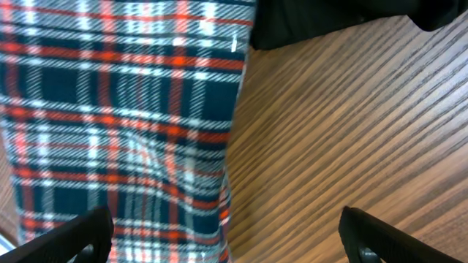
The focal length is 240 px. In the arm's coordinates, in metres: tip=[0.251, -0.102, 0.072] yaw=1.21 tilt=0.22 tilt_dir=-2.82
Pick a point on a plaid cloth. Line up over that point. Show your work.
Plaid cloth: at (125, 125)
Where the gripper would land: (248, 148)
Offset right in the picture: about -0.065 m
Offset up in the picture: about 0.027 m
Picture right, in the arm's axes = (cos(yaw), sin(yaw)) = (cos(1.21), sin(1.21)) = (0.353, 0.936)
Picture up, in the arm's axes = (-sin(yaw), cos(yaw)) = (-0.936, 0.353)
Move = offset right * picture right + offset up * picture up = -0.065 * (0.353, 0.936) + 0.027 * (-0.936, 0.353) = (-0.048, -0.051) m
New position = tip + move = (0.251, -0.102) + (-0.048, -0.051) = (0.203, -0.153) m
Distance to move = sqrt((-0.048)^2 + (-0.051)^2) = 0.070 m
Lined up before the move (within 0.02 m)? 0.070 >= 0.02, so no
